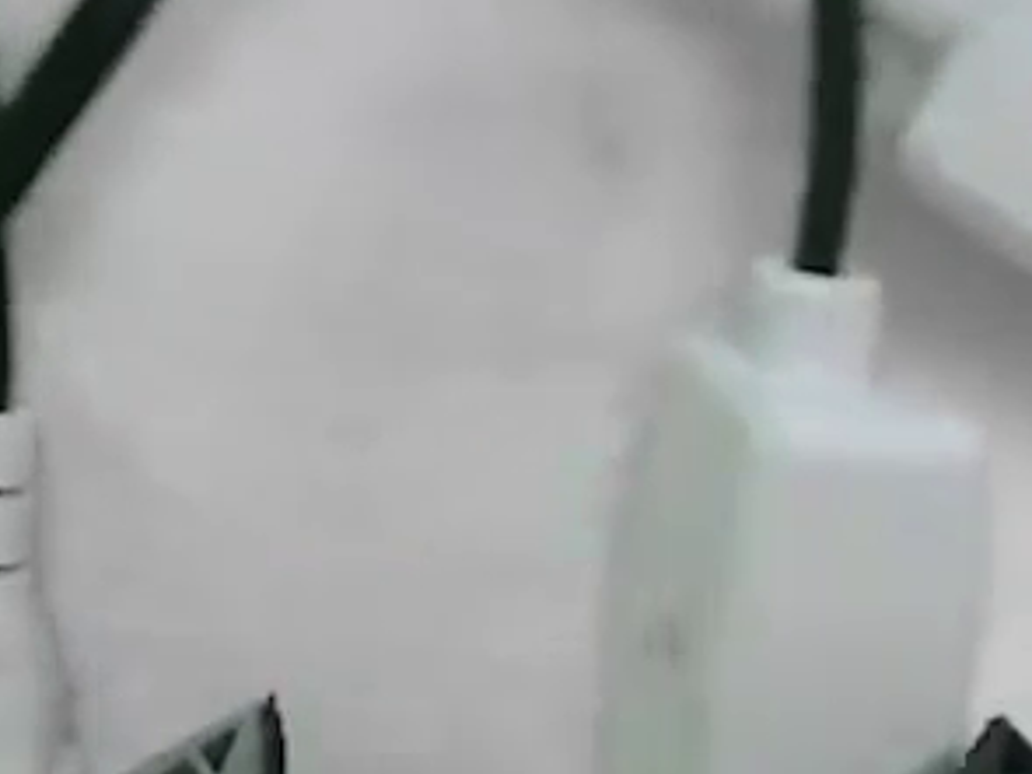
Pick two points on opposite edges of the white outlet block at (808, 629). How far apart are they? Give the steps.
Physical span ≈ 3.1 cm
Opposite edges: (604, 603), (979, 652)
Span in pixels = √((979 - 604)² + (652 - 603)²) = 378 px
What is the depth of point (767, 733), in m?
0.12
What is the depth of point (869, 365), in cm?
12.3
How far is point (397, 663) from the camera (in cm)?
13.8
